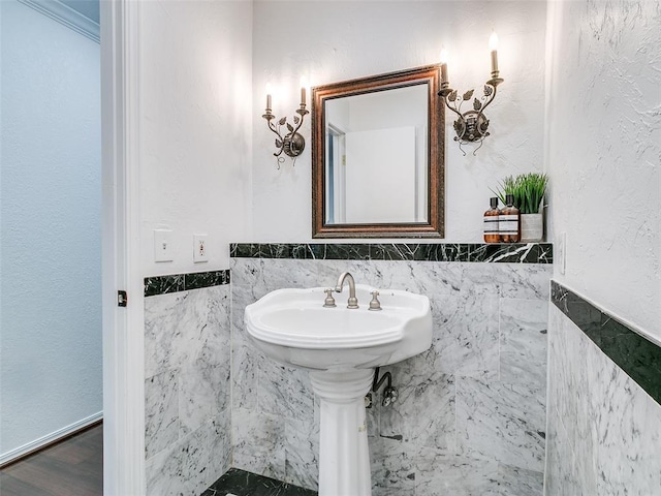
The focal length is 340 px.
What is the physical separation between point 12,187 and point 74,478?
1.53m

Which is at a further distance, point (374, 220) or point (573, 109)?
point (374, 220)

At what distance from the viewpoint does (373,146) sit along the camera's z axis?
157 cm

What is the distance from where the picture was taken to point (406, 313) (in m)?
1.34

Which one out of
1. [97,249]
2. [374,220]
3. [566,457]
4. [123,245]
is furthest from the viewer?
[97,249]

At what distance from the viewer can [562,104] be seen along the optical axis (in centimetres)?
105

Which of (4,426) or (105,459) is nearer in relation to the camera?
(105,459)

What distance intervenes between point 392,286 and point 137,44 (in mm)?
1353

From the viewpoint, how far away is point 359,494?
1234 mm

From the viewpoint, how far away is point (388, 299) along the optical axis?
1.41 metres

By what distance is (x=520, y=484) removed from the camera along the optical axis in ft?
4.19

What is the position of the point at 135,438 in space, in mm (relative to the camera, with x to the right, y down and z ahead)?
(-709, 694, 1244)

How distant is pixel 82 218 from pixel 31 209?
0.87 feet

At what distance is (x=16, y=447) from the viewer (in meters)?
1.81

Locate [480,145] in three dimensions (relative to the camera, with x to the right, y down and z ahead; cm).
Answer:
(61, -42, 139)

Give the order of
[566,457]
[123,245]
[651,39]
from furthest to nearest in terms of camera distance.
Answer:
[123,245], [566,457], [651,39]

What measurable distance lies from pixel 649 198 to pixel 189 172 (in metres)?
1.50

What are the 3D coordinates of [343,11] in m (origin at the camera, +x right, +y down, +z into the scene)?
(0.06, -1.12, 1.62)

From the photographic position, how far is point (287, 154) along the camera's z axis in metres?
1.72

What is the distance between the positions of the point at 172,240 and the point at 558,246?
1418 mm

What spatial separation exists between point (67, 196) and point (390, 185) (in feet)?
6.35

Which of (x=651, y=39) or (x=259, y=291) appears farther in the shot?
(x=259, y=291)

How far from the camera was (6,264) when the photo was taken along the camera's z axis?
1.80 m
